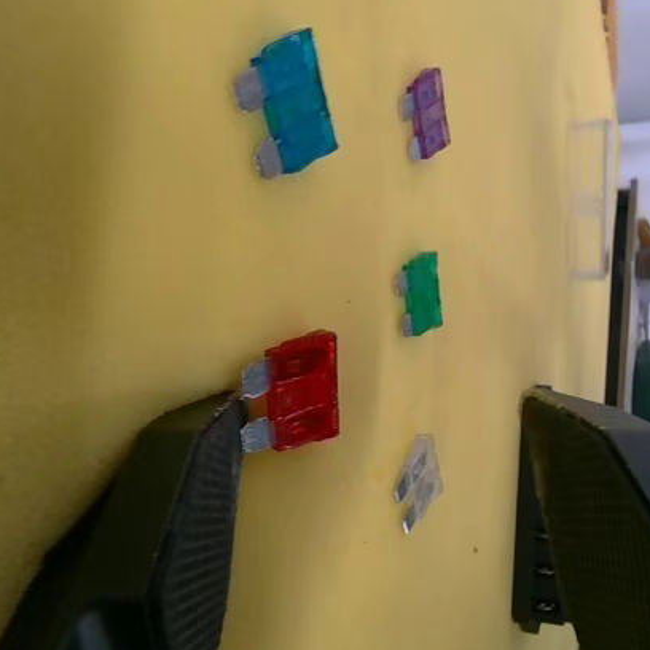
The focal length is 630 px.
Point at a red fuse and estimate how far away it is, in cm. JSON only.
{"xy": [295, 375], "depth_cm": 10.3}
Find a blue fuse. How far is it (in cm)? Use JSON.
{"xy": [281, 83], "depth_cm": 9.5}
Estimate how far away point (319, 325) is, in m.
0.12
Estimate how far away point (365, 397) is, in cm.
13.2
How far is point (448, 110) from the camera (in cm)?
17.1
